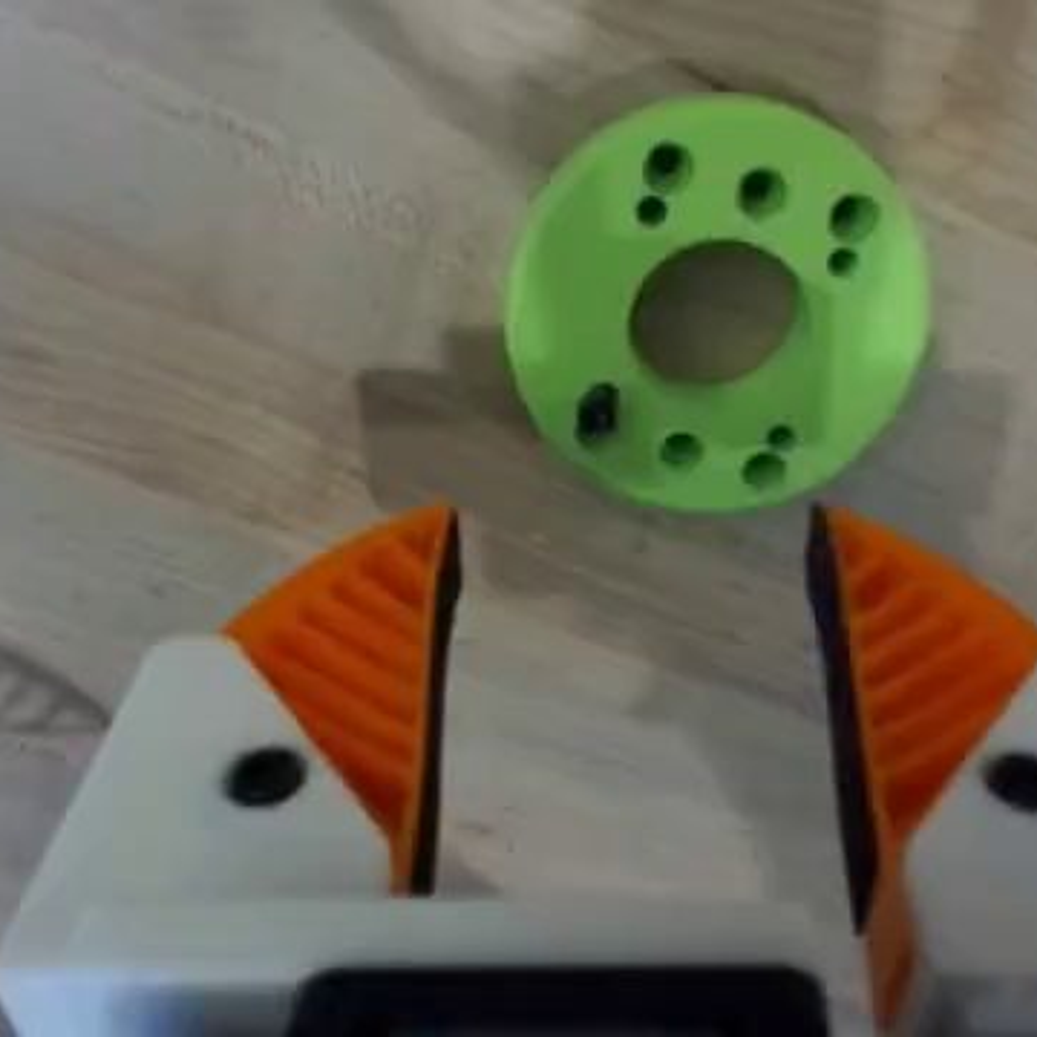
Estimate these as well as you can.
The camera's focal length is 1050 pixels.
The green disc is roughly 8.6 centimeters across.
The camera sees the green disc at a depth of 20.2 centimeters.
